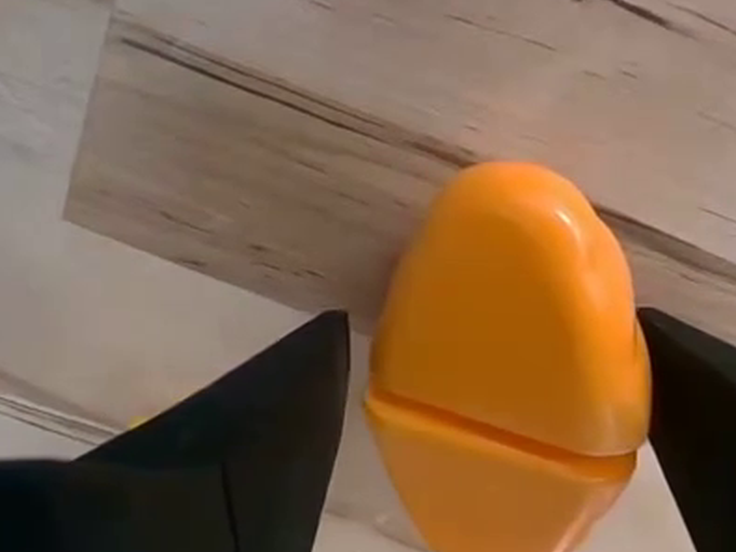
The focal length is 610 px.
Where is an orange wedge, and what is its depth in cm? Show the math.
Pixel: (513, 323)
Edge pixels: (369, 363), (649, 363)
Span in the image = 649 - 369 = 280 px
Physical span ≈ 4.2 cm
Distance = focal length · physical span / span in the image = 610 · 4.2 / 280 = 9.2 cm
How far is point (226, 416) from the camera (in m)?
0.07
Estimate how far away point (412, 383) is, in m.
0.09
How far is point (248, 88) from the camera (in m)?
0.10
